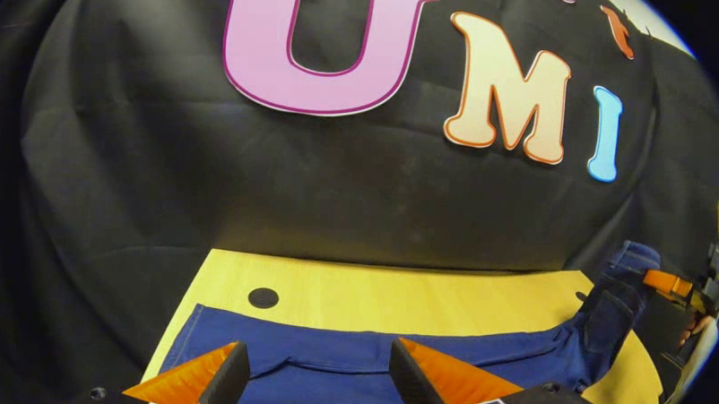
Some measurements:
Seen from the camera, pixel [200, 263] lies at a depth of 404mm.
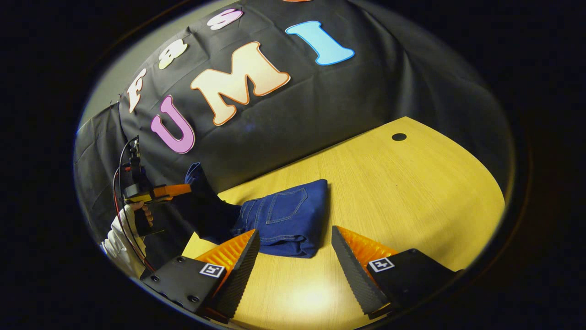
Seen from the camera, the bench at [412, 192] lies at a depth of 232mm.
